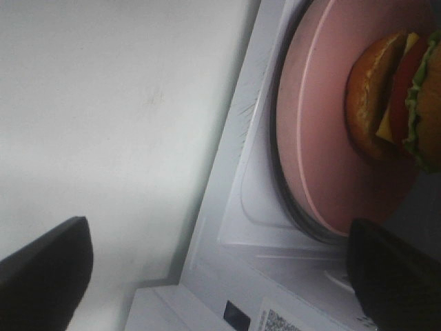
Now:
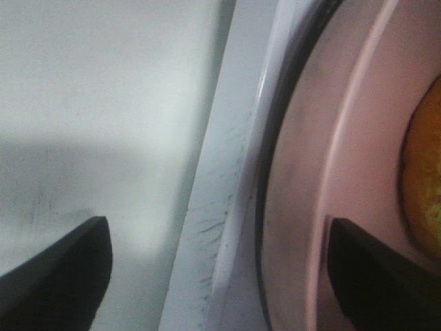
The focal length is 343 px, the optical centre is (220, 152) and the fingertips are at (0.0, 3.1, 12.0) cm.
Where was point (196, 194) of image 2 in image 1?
[237, 95]
